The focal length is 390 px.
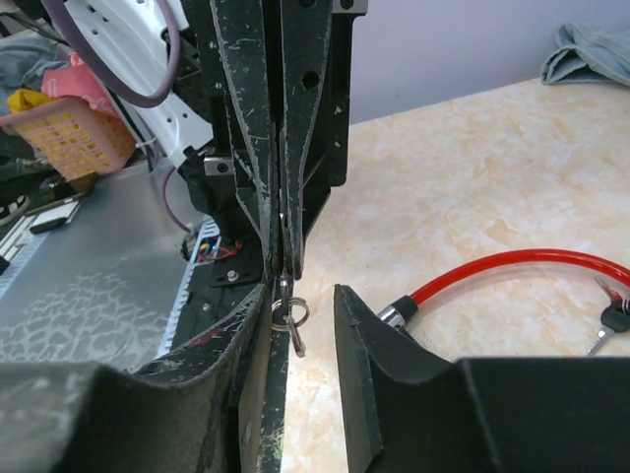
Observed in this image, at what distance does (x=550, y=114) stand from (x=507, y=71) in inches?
7.28

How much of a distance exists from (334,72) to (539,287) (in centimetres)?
30.4

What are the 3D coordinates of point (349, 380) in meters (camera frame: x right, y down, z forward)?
(0.009, 0.037, 0.100)

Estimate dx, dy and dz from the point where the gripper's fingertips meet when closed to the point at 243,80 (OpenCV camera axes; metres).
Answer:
(-0.025, -0.085, 0.007)

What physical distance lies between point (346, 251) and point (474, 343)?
0.602 feet

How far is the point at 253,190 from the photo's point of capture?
0.20 meters

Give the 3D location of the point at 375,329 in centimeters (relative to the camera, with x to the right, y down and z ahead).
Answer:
(1.5, 2.3, 9.8)

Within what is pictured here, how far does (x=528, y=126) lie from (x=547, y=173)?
112mm

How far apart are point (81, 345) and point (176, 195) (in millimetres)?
296

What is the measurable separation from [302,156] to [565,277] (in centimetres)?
33.3

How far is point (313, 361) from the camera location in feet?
1.26

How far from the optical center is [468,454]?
0.122 feet

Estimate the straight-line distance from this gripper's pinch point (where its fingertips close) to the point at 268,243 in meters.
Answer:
0.02

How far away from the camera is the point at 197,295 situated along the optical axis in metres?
0.49

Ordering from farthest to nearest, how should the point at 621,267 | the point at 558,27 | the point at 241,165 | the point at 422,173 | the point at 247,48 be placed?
1. the point at 558,27
2. the point at 422,173
3. the point at 621,267
4. the point at 241,165
5. the point at 247,48

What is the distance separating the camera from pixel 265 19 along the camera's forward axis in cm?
15.5

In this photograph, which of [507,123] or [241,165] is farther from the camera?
[507,123]

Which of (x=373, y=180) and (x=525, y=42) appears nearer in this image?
(x=373, y=180)

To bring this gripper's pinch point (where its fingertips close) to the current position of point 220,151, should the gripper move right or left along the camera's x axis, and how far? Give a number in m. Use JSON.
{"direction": "left", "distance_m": 0.049}

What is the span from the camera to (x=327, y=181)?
0.682 feet

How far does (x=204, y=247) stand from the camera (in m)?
0.55

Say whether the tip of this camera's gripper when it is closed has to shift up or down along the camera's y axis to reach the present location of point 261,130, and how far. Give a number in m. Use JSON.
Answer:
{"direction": "up", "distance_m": 0.064}

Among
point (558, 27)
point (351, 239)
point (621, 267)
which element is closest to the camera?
point (621, 267)

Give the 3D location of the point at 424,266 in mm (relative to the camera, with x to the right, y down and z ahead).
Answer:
(121, 30, 426)

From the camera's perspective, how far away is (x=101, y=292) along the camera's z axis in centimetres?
54.5

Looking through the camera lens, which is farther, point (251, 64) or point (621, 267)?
point (621, 267)

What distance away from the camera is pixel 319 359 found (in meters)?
0.38
